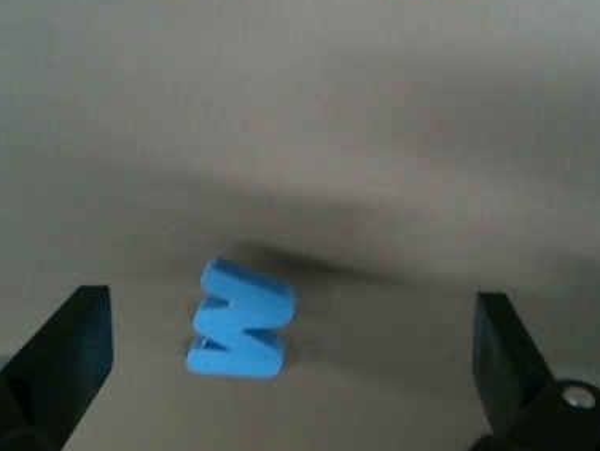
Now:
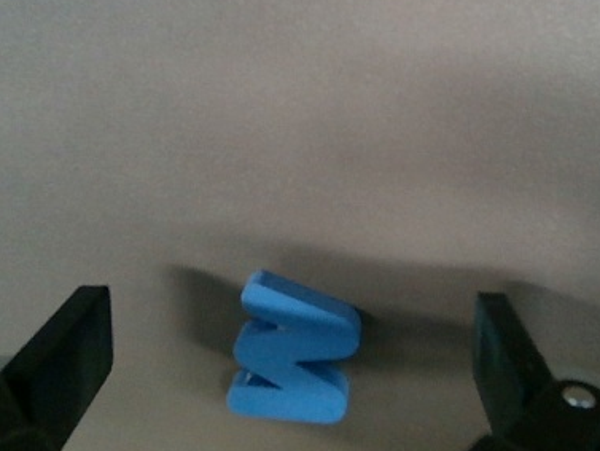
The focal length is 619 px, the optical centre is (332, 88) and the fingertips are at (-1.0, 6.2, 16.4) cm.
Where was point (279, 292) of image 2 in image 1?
[232, 276]
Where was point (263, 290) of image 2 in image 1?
[219, 275]
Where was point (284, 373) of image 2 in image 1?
[233, 339]
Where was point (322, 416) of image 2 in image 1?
[262, 372]
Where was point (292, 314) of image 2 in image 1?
[242, 293]
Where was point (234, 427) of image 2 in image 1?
[191, 383]
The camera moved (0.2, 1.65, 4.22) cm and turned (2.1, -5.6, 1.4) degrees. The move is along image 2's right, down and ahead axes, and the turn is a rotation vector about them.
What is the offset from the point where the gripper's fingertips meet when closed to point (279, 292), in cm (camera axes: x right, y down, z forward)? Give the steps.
Match in image 1: (232, 276)
Lens distortion: small
With the camera's turn undone = (232, 276) rotated by (-2.1, 5.6, -1.4) degrees = (297, 301)
Shift in x = 297 − 279 = 18 px
Pixels from centre = 297 − 332 = -35 px
Depth = (focal length × move right − pixels from centre × move ahead) / shift = (619 × 0.2 − (-35) × 4.22) / 18 = (123.8 − (-147.7)) / 18 = 271.5 / 18 = 15.1 cm
Right of the camera = (x − centre x) × depth / focal length = (279 − 332) × 15.1 / 619 = -1.3 cm
Down from the camera = (y − centre y) × depth / focal length = (292 − 88) × 15.1 / 619 = 5.0 cm
From the fingertips = (right, down, depth) − fingertips = (-1.3, 5.0, 15.1) − (-1.0, 6.2, 16.4) = (-0.3, -1.2, -1.3) cm
If I closed now, would that point be between the fingertips? maybe
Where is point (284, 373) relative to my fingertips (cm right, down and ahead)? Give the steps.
Match in image 1: (233, 339)
Lens distortion: small
With the camera's turn undone = (233, 339) rotated by (-2.1, 5.6, -1.4) degrees = (300, 365)
Shift in x = 300 − 284 = 16 px
Pixels from centre = 300 − 332 = -32 px
Depth = (focal length × move right − pixels from centre × move ahead) / shift = (619 × 0.2 − (-32) × 4.22) / 16 = (123.8 − (-135.04)) / 16 = 258.84 / 16 = 16.2 cm
Right of the camera = (x − centre x) × depth / focal length = (284 − 332) × 16.2 / 619 = -1.3 cm
Down from the camera = (y − centre y) × depth / focal length = (373 − 88) × 16.2 / 619 = 7.5 cm
From the fingertips = (right, down, depth) − fingertips = (-1.3, 7.5, 16.2) − (-1.0, 6.2, 16.4) = (-0.3, 1.3, -0.2) cm
If I closed now, would that point be between the fingertips? maybe
